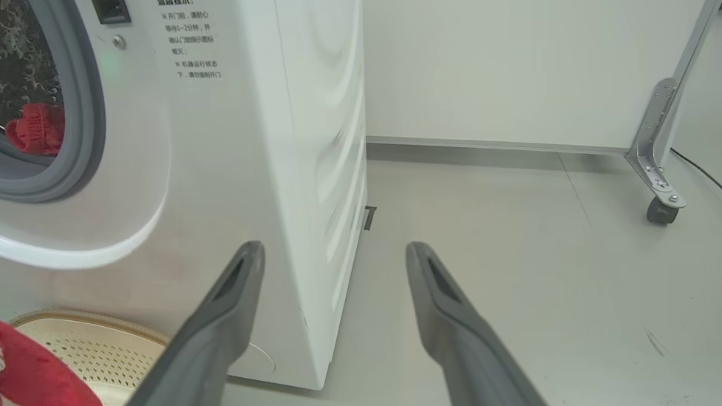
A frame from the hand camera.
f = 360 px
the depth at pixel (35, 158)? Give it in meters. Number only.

0.368

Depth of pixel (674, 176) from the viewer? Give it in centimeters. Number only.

94.0

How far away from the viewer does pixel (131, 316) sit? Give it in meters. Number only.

0.407

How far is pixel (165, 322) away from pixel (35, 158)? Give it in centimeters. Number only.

23.8

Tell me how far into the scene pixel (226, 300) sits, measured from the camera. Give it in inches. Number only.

3.1

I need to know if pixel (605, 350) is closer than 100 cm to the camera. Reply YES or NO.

YES

